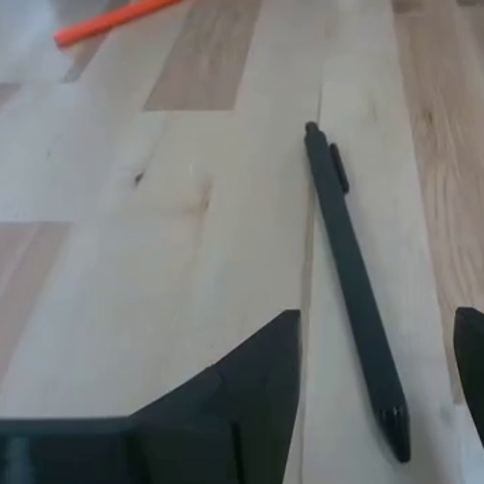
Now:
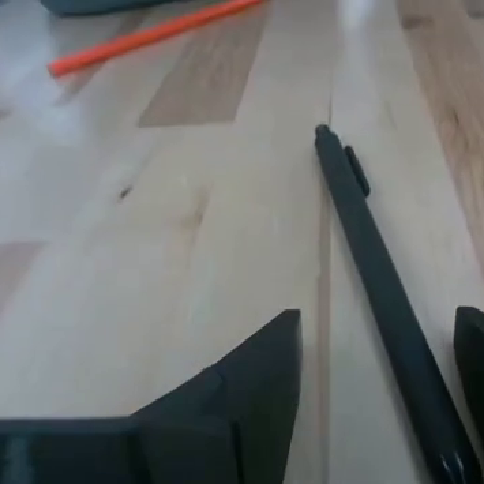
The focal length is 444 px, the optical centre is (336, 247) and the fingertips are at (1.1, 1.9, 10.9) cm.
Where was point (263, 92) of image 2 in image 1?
[261, 78]
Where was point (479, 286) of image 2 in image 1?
[430, 282]
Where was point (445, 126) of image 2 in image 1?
[419, 125]
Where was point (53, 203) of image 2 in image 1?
[76, 185]
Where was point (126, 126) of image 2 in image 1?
[133, 107]
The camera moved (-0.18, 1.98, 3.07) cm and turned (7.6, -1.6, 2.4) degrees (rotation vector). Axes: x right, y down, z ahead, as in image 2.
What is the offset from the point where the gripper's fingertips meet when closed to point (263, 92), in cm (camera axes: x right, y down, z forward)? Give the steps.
In image 1: (261, 78)
Lens distortion: small
With the camera's turn undone = (261, 78) rotated by (-7.6, 1.6, -2.4) degrees = (271, 146)
Parallax in y = 146 - 92 = 54 px
Pixels from centre = 146 - 247 = -101 px
Depth = (focal length · move down - pixels from centre · move ahead) / parallax = (444 · 1.98 - (-101) · 3.07) / 54 = (879.12 - (-310.07)) / 54 = 1189.19 / 54 = 22.0 cm
Right of the camera = (x - centre x) · depth / focal length = (263 - 336) · 22.0 / 444 = -3.6 cm
Down from the camera = (y - centre y) · depth / focal length = (92 - 247) · 22.0 / 444 = -7.7 cm
Offset = (right, down, depth) - fingertips = (-3.6, -7.7, 22.0) - (1.1, 1.9, 10.9) = (-4.7, -9.6, 11.1) cm
If I closed now, would that point be between the fingertips? no
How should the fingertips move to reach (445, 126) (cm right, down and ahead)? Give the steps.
In image 1: (419, 125)
Lens distortion: small
With the camera's turn undone = (419, 125) rotated by (-7.6, 1.6, -2.4) degrees = (426, 182)
Parallax in y = 182 - 126 = 56 px
Pixels from centre = 182 - 247 = -65 px
Depth = (focal length · move down - pixels from centre · move ahead) / parallax = (444 · 1.98 - (-65) · 3.07) / 56 = (879.12 - (-199.55)) / 56 = 1078.67 / 56 = 19.3 cm
Right of the camera = (x - centre x) · depth / focal length = (445 - 336) · 19.3 / 444 = 4.7 cm
Down from the camera = (y - centre y) · depth / focal length = (126 - 247) · 19.3 / 444 = -5.3 cm
Offset = (right, down, depth) - fingertips = (4.7, -5.3, 19.3) - (1.1, 1.9, 10.9) = (3.6, -7.2, 8.4) cm
If I closed now, would that point be between the fingertips? no
